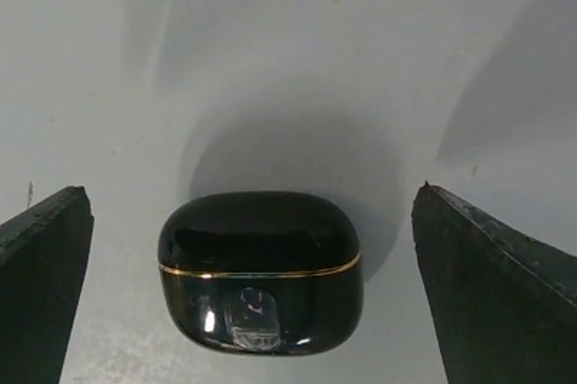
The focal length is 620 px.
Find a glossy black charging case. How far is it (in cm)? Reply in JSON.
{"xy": [259, 249], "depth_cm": 14.9}
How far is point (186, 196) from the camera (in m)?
0.176
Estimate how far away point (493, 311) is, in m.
0.100
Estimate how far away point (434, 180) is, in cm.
16.0
